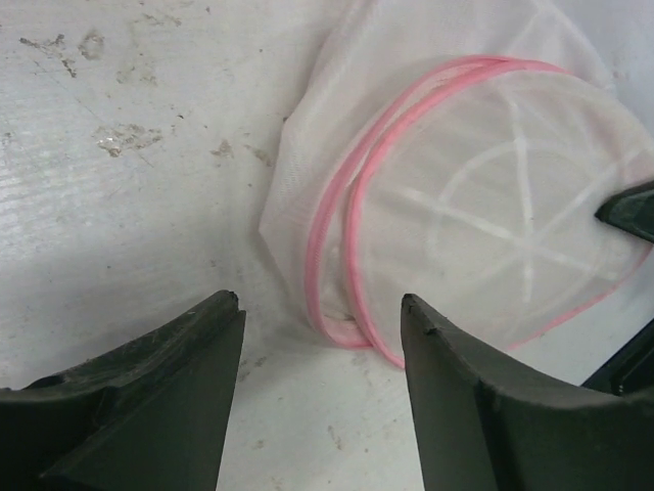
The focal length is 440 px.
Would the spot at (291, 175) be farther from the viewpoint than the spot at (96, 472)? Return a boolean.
true
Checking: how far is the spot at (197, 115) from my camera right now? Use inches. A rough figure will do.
~7 inches
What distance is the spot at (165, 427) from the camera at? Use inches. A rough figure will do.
~3 inches
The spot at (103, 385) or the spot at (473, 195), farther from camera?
the spot at (473, 195)
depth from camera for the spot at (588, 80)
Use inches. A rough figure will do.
~8 inches
